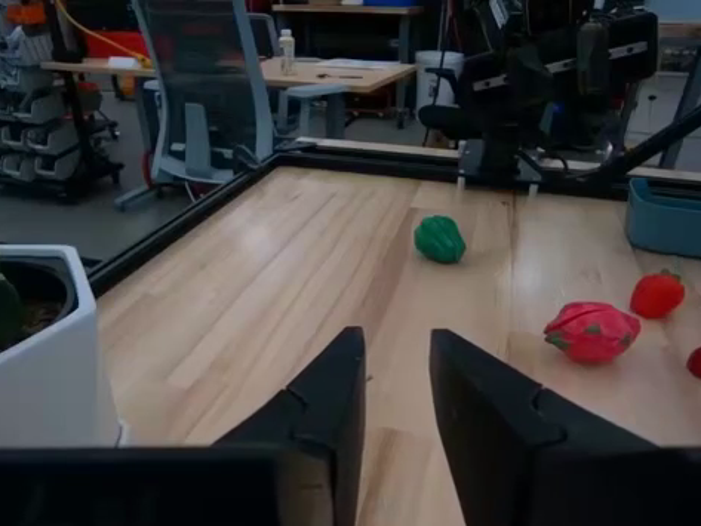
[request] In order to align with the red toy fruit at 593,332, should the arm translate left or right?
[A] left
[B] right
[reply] [B]
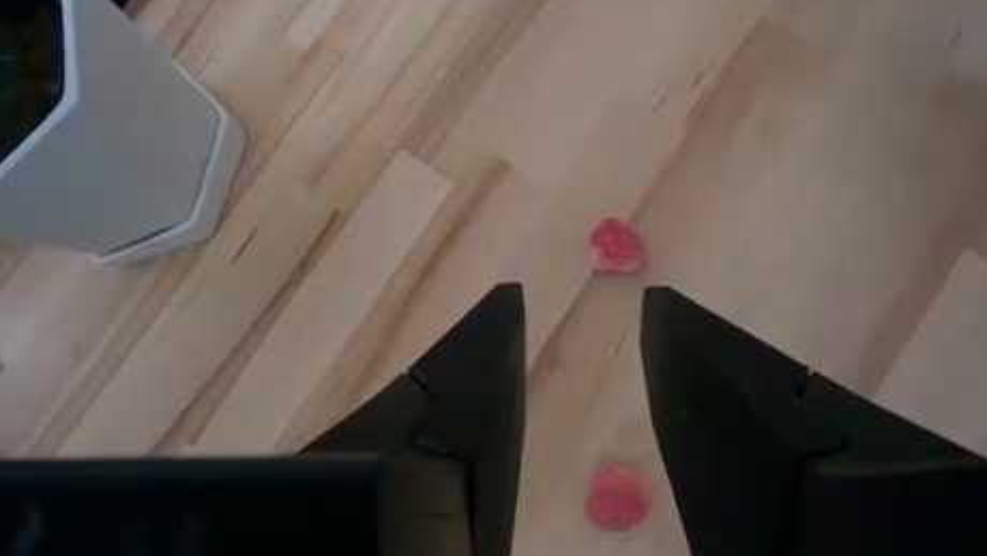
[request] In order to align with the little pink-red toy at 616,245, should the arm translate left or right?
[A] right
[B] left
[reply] [A]
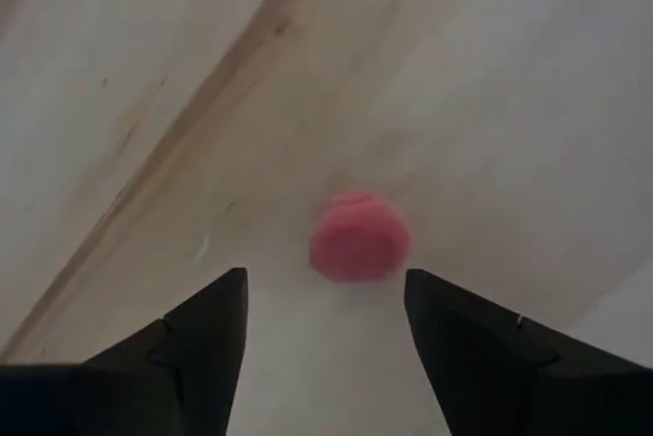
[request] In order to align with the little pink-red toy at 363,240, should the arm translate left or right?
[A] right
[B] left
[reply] [A]
